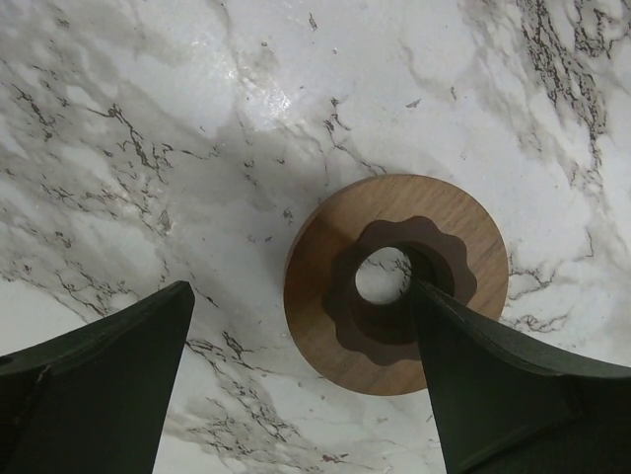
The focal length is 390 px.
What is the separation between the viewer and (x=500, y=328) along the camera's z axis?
0.097 m

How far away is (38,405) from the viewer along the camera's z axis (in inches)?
2.66

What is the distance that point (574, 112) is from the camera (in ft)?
0.608

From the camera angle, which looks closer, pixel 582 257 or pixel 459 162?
pixel 459 162

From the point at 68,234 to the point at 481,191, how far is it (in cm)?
19.1

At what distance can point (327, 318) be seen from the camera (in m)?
0.163

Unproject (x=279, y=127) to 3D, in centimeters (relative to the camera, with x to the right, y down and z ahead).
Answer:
(-1.7, -5.0, 16.9)

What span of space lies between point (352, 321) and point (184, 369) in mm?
89

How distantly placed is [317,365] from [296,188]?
7.9 cm

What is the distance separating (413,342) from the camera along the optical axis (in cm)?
17.2

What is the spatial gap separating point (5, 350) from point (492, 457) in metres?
0.204

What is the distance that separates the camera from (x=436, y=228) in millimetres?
160

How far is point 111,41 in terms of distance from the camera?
153 mm

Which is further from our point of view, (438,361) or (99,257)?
(99,257)

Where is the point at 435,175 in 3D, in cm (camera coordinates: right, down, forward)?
(5.5, -3.2, 18.3)

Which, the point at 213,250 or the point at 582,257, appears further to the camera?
the point at 582,257

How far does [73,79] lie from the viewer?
154mm

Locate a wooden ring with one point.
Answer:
(394, 281)
